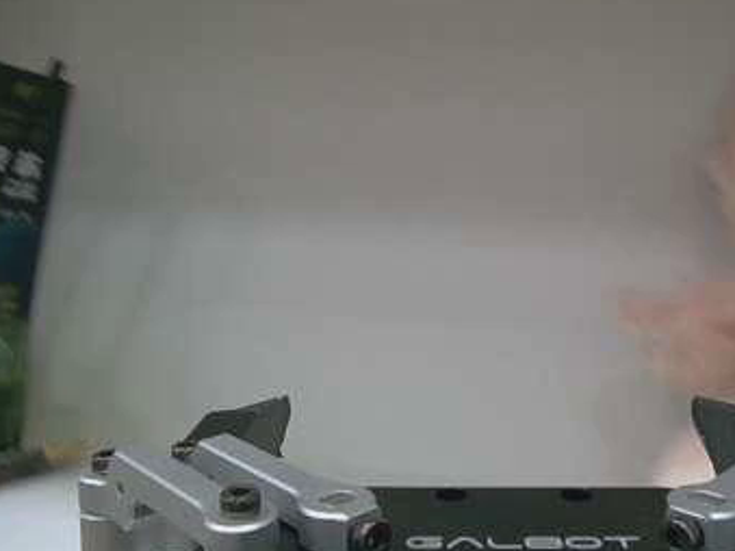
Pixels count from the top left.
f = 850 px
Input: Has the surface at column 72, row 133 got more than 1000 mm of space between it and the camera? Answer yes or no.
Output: no
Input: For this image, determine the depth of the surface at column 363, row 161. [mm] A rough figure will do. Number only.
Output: 574
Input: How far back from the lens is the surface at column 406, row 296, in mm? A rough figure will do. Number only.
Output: 564
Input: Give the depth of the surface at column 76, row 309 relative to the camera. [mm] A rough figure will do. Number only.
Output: 650
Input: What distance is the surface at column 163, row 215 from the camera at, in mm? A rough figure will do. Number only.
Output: 626
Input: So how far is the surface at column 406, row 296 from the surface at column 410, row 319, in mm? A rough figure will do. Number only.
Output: 16
